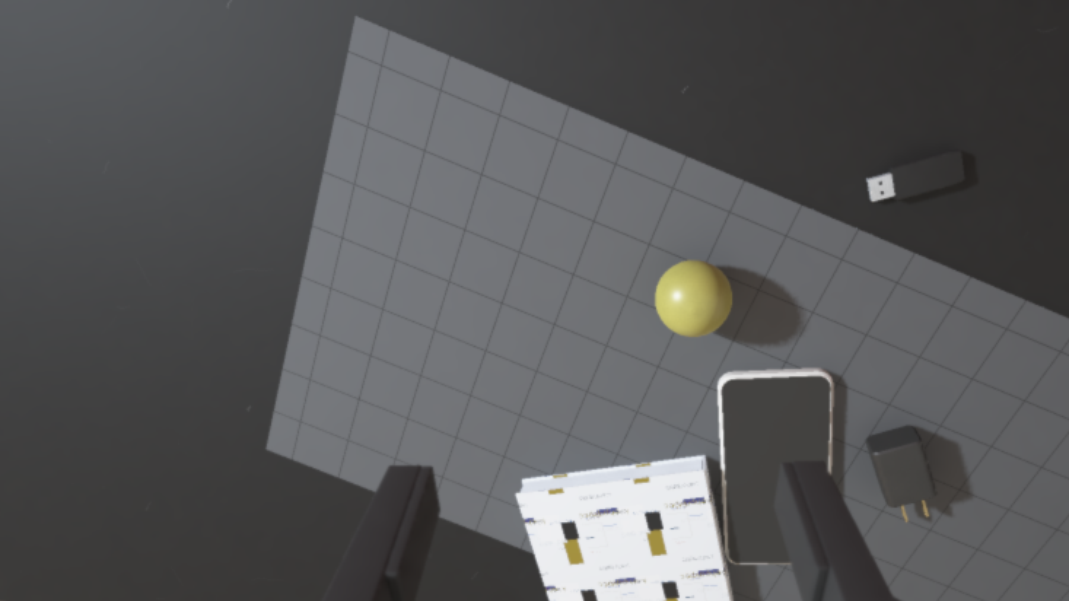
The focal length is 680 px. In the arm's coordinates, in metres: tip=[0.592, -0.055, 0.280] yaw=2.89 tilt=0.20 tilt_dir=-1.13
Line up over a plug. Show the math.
Plug: at (918, 177)
Going straight down, the gripper lands at: (665, 220)
Offset right in the image ≈ 0.132 m
Offset up in the image ≈ 0.028 m
Image right, in the arm's axes = (cos(yaw), sin(yaw)) = (cos(2.89), sin(2.89)) = (-0.969, 0.249)
Image up, in the arm's axes = (-sin(yaw), cos(yaw)) = (-0.249, -0.969)
Move = offset right × image right + offset up × image up = 0.132 × (-0.969, 0.249) + 0.028 × (-0.249, -0.969) = (-0.135, 0.006) m
Target = tip + move = (0.592, -0.055) + (-0.135, 0.006) = (0.457, -0.049) m
Length of the move = √((-0.135)² + 0.006²) = 0.135 m
Lined up before the move (within 0.02 m)? 0.135 ≥ 0.02, so no
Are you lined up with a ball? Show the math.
Ball: at (693, 298)
Going straight down, the gripper lands at: (665, 220)
Offset right in the image ≈ 0.017 m
Offset up in the image ≈ -0.032 m
Image right, in the arm's axes = (cos(yaw), sin(yaw)) = (cos(2.89), sin(2.89)) = (-0.969, 0.249)
Image up, in the arm's axes = (-sin(yaw), cos(yaw)) = (-0.249, -0.969)
Move = offset right × image right + offset up × image up = 0.017 × (-0.969, 0.249) + (-0.032) × (-0.249, -0.969) = (-0.009, 0.035) m
Target = tip + move = (0.592, -0.055) + (-0.009, 0.035) = (0.583, -0.020) m
Length of the move = √((-0.009)² + 0.035²) = 0.036 m
Lined up (within 0.02 m)? 0.036 ≥ 0.02, so no
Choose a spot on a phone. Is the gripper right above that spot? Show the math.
Phone: at (757, 445)
Going straight down, the gripper lands at: (665, 220)
Offset right in the image ≈ 0.062 m
Offset up in the image ≈ -0.138 m
Image right, in the arm's axes = (cos(yaw), sin(yaw)) = (cos(2.89), sin(2.89)) = (-0.969, 0.249)
Image up, in the arm's axes = (-sin(yaw), cos(yaw)) = (-0.249, -0.969)
Move = offset right × image right + offset up × image up = 0.062 × (-0.969, 0.249) + (-0.138) × (-0.249, -0.969) = (-0.026, 0.149) m
Target = tip + move = (0.592, -0.055) + (-0.026, 0.149) = (0.566, 0.094) m
Length of the move = √((-0.026)² + 0.149²) = 0.151 m
Lined up (within 0.02 m)? 0.151 ≥ 0.02, so no
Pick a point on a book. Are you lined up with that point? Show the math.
Book: at (636, 576)
Going straight down, the gripper lands at: (665, 220)
Offset right in the image ≈ -0.012 m
Offset up in the image ≈ -0.239 m
Image right, in the arm's axes = (cos(yaw), sin(yaw)) = (cos(2.89), sin(2.89)) = (-0.969, 0.249)
Image up, in the arm's axes = (-sin(yaw), cos(yaw)) = (-0.249, -0.969)
Move = offset right × image right + offset up × image up = -0.012 × (-0.969, 0.249) + (-0.239) × (-0.249, -0.969) = (0.071, 0.229) m
Target = tip + move = (0.592, -0.055) + (0.071, 0.229) = (0.663, 0.174) m
Length of the move = √(0.071² + 0.229²) = 0.240 m
Lined up (within 0.02 m)? 0.240 ≥ 0.02, so no
